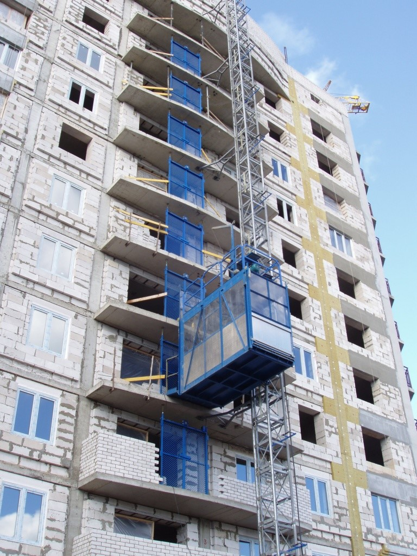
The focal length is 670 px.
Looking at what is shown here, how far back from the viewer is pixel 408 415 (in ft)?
110

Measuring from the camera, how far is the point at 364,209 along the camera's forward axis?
41.4 metres

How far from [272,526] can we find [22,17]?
22.5 metres

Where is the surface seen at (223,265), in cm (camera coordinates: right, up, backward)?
(64, 53, -2884)

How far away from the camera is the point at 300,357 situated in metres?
29.8

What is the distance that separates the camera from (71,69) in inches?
1115

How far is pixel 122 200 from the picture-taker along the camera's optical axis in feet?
87.1

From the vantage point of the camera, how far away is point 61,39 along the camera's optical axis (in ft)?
94.6

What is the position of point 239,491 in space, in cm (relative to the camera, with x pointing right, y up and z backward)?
(102, -699, -2194)

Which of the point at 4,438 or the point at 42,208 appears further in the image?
the point at 42,208

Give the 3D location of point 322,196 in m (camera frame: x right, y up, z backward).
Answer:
(6.50, 4.64, -38.31)

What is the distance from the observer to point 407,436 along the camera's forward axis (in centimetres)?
3259

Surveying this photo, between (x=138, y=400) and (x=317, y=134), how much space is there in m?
27.5

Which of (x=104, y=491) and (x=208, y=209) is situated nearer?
(x=104, y=491)

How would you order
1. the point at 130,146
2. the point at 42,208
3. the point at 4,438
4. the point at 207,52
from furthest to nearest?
the point at 207,52
the point at 130,146
the point at 42,208
the point at 4,438

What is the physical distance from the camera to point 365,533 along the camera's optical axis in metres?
27.0

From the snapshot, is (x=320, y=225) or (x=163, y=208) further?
(x=320, y=225)

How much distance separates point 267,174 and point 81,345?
50.1 feet

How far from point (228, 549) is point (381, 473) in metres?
10.9

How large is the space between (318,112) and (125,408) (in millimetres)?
28554

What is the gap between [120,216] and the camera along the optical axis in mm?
26016

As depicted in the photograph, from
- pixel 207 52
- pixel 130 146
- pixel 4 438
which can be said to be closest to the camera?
pixel 4 438

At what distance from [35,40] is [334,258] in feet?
60.4
